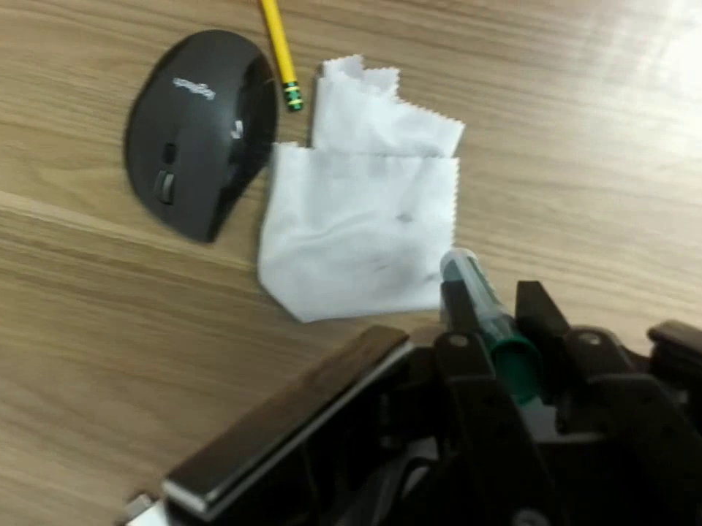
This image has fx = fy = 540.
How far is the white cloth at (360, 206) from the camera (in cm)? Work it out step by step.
Actual size ≈ 13.4 cm
Edges: (347, 316), (378, 69)
Apparent size = sqrt((378 - 347)^2 + (316 - 69)^2) = 249 px
Depth = focal length * actual size / apparent size = 540 * 13.4 / 249 = 29.1 cm
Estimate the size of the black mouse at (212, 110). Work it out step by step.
Actual size ≈ 10.3 cm
Edges: (148, 208), (256, 46)
Apparent size = sqrt((256 - 148)^2 + (208 - 46)^2) = 195 px
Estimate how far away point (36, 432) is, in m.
0.338
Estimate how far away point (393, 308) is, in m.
0.302
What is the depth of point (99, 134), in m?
0.297
